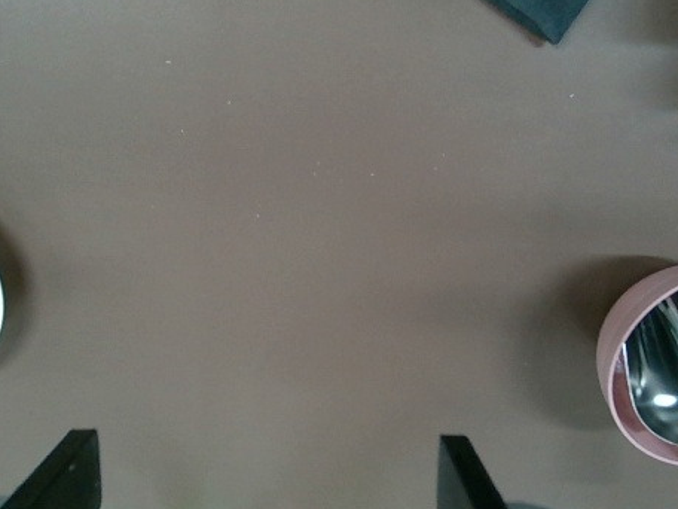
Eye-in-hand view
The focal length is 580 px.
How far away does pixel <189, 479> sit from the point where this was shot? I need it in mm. Somewhere near 664 mm.
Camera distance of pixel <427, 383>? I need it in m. Roughly 0.631 m.
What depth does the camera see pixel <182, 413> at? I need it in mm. 635 mm, roughly.
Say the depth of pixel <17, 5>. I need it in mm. 495 mm, roughly.
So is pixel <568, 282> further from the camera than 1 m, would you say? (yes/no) No
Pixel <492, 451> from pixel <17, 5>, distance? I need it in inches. Straight line: 26.1 in.
